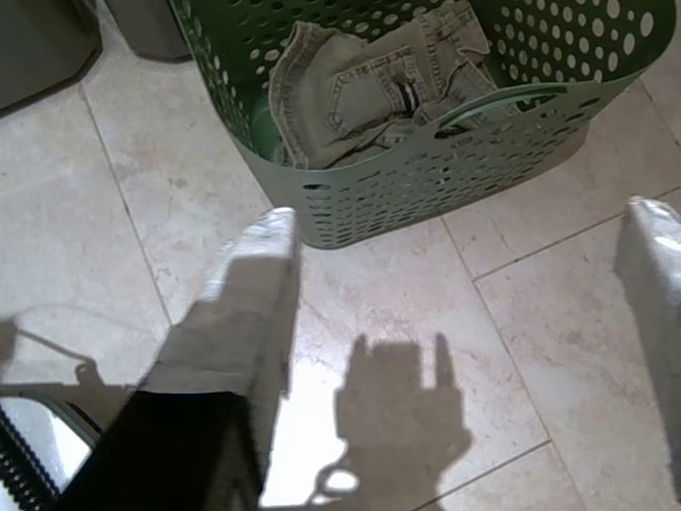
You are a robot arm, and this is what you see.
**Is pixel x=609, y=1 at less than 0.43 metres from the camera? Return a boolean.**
False

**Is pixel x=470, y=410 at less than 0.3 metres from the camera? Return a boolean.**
False

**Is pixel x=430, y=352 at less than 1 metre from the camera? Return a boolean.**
True

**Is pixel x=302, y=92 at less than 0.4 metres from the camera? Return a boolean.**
False

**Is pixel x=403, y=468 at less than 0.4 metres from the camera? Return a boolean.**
False

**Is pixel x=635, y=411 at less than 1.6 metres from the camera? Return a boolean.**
True

